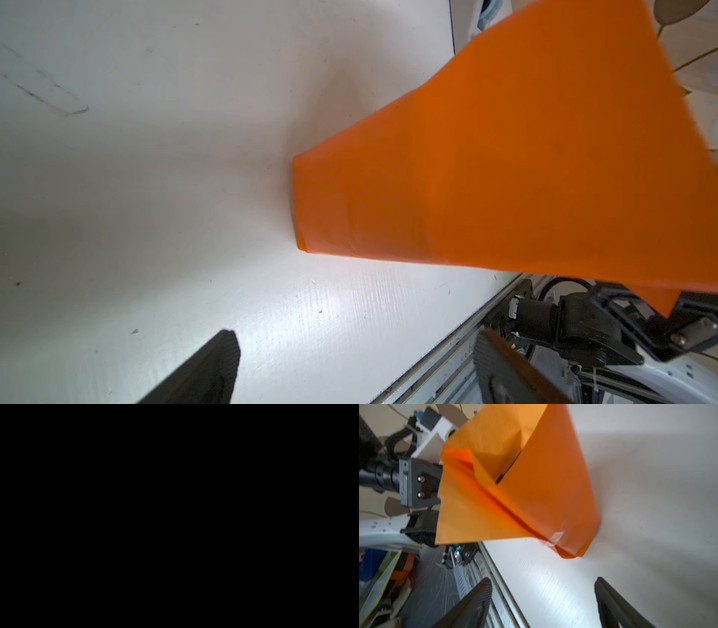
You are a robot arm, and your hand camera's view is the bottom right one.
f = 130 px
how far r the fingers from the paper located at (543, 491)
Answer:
6.7 centimeters.
